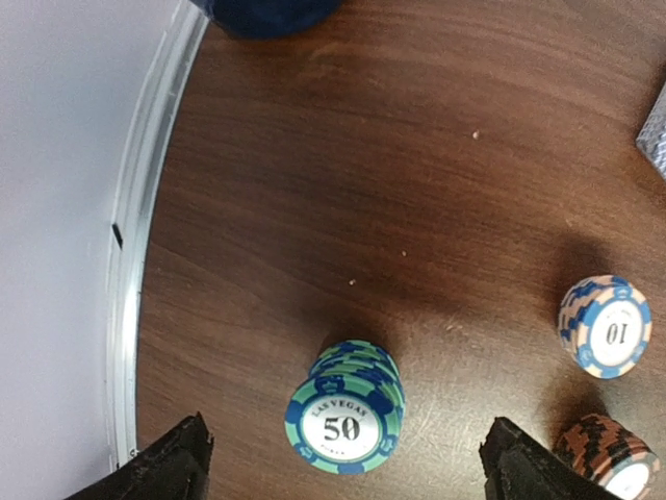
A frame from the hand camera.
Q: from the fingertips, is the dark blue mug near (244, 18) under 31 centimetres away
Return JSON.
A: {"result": true}
